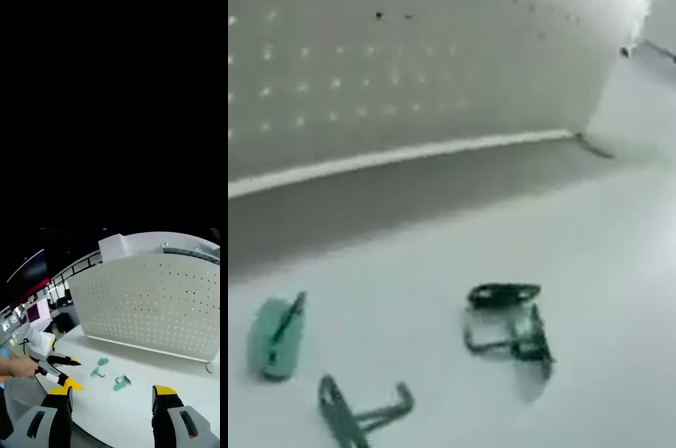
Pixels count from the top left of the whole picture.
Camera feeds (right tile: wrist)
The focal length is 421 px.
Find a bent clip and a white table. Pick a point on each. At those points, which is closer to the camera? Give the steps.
Bent clip: at (533, 348), depth ≈ 22.6 cm
White table: at (598, 288), depth ≈ 28.7 cm
Compare the depths: 22.6 < 28.7
Closer to the camera: bent clip
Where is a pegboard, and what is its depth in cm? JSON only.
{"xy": [244, 15], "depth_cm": 18.9}
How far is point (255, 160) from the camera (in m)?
0.27
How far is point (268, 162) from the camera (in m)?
0.27
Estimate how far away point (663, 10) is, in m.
3.48
